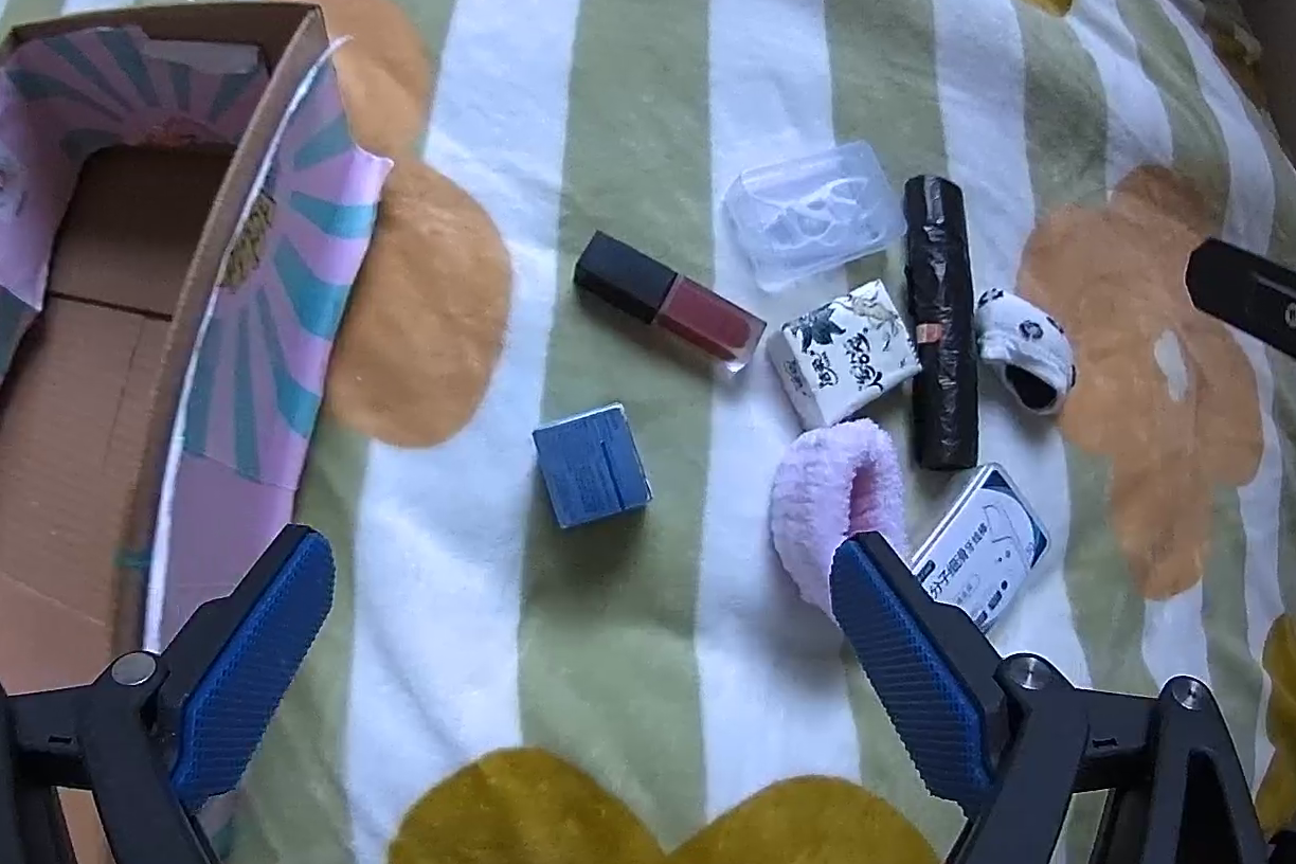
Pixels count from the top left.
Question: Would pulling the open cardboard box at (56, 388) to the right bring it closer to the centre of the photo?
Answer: Yes

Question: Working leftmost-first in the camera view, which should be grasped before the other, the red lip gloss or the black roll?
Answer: The red lip gloss

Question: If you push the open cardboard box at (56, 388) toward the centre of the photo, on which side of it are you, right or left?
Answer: Left

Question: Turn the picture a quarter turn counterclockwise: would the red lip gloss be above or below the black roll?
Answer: Below

